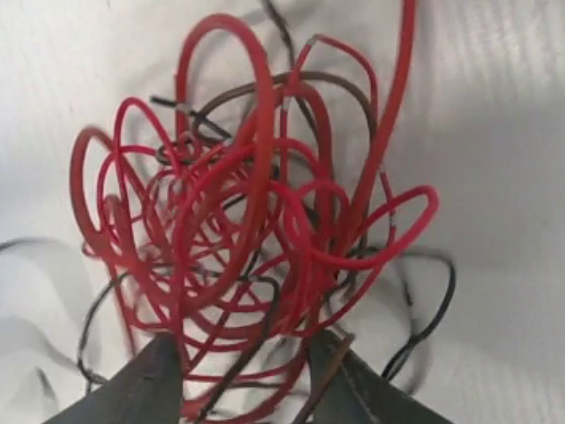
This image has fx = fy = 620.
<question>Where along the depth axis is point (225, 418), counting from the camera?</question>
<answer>19.6 centimetres</answer>
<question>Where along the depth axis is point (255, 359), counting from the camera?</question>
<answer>18.2 centimetres</answer>
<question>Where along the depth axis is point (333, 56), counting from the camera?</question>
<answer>15.4 centimetres</answer>
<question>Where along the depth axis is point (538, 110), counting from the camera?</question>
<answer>13.6 centimetres</answer>
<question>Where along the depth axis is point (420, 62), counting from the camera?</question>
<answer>14.5 centimetres</answer>
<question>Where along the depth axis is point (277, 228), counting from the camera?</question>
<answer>15.5 centimetres</answer>
